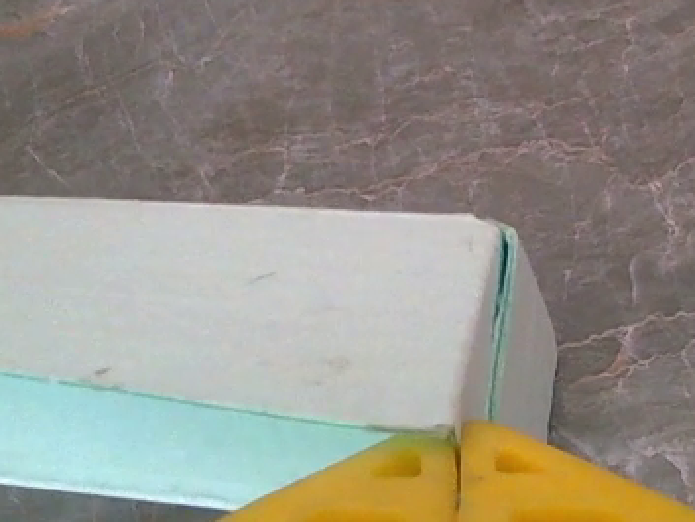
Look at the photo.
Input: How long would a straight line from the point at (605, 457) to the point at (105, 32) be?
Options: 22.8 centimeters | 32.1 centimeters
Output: 22.8 centimeters
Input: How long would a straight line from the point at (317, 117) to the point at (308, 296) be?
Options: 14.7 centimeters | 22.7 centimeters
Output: 14.7 centimeters
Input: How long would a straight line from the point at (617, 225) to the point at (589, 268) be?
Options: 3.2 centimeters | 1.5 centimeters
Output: 1.5 centimeters
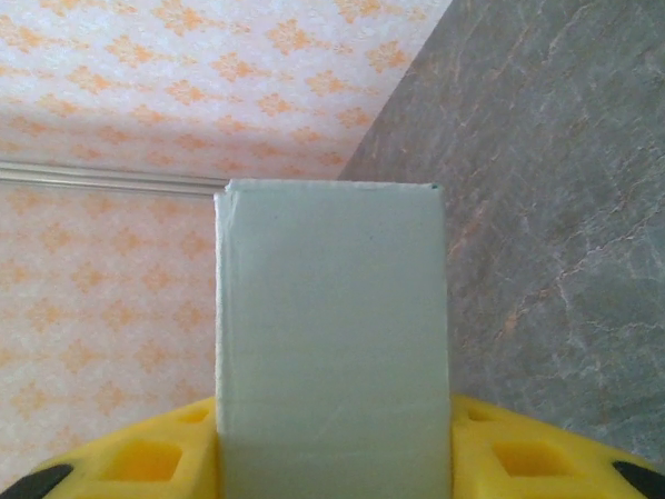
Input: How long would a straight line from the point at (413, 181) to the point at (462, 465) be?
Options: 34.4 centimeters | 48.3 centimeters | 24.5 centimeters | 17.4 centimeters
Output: 48.3 centimeters
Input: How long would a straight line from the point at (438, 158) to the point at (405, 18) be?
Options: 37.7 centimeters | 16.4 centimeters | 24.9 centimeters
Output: 16.4 centimeters
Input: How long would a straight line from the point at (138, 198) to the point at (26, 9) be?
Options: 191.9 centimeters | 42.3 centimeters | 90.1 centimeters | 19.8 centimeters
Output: 42.3 centimeters
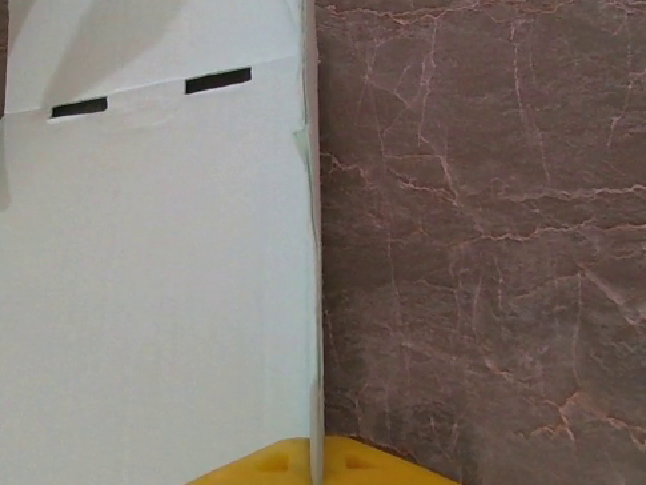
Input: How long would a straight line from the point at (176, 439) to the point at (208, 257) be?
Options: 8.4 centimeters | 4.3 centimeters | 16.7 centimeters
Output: 4.3 centimeters
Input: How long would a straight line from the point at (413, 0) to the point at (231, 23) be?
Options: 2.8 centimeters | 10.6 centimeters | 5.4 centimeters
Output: 5.4 centimeters
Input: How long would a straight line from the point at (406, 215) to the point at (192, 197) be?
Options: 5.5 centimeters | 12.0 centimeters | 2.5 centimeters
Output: 5.5 centimeters
